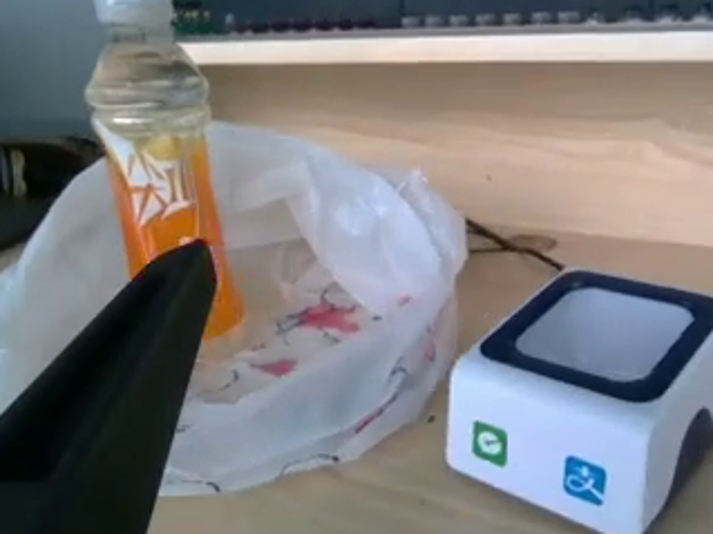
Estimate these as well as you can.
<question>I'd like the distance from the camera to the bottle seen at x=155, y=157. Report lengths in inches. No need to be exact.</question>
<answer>17 inches</answer>
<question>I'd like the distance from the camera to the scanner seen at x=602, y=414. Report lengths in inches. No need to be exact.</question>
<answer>11 inches</answer>
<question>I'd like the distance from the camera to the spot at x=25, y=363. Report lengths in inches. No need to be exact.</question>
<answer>16 inches</answer>
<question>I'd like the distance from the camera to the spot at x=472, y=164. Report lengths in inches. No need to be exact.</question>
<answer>26 inches</answer>
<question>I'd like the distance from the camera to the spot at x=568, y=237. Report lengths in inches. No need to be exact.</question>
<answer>24 inches</answer>
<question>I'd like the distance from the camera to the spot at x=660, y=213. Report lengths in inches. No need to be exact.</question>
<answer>23 inches</answer>
